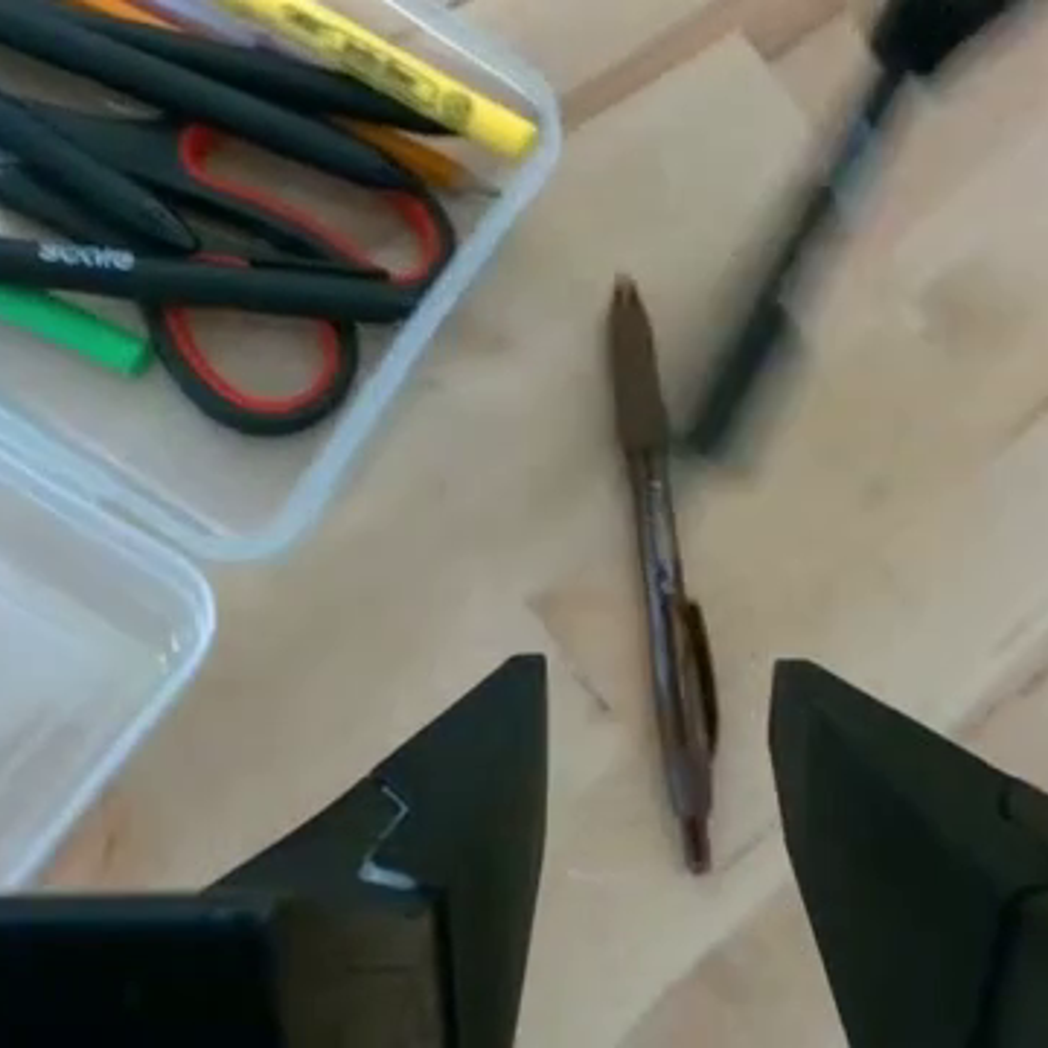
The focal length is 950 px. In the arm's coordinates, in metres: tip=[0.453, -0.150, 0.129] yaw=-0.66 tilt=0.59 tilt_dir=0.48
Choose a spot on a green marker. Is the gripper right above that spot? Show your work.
Green marker: at (62, 318)
Where the gripper would land: (489, 704)
Offset right in the image ≈ -0.097 m
Offset up in the image ≈ 0.082 m
Image right, in the arm's axes = (cos(yaw), sin(yaw)) = (cos(-0.66), sin(-0.66)) = (0.790, -0.613)
Image up, in the arm's axes = (-sin(yaw), cos(yaw)) = (0.613, 0.790)
Move = offset right * image right + offset up * image up = -0.097 * (0.790, -0.613) + 0.082 * (0.613, 0.790) = (-0.026, 0.124) m
Goal = tip + move = (0.453, -0.150) + (-0.026, 0.124) = (0.427, -0.026) m
Distance to move = sqrt((-0.026)^2 + 0.124^2) = 0.127 m
Lined up (within 0.02 m)? 0.127 >= 0.02, so no
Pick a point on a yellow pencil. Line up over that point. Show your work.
Yellow pencil: at (400, 71)
Where the gripper would land: (489, 704)
Offset right in the image ≈ -0.028 m
Offset up in the image ≈ 0.137 m
Image right, in the arm's axes = (cos(yaw), sin(yaw)) = (cos(-0.66), sin(-0.66)) = (0.790, -0.613)
Image up, in the arm's axes = (-sin(yaw), cos(yaw)) = (0.613, 0.790)
Move = offset right * image right + offset up * image up = -0.028 * (0.790, -0.613) + 0.137 * (0.613, 0.790) = (0.062, 0.125) m
Goal = tip + move = (0.453, -0.150) + (0.062, 0.125) = (0.515, -0.025) m
Distance to move = sqrt(0.062^2 + 0.125^2) = 0.140 m
Lined up before moving (within 0.02 m)? 0.140 >= 0.02, so no
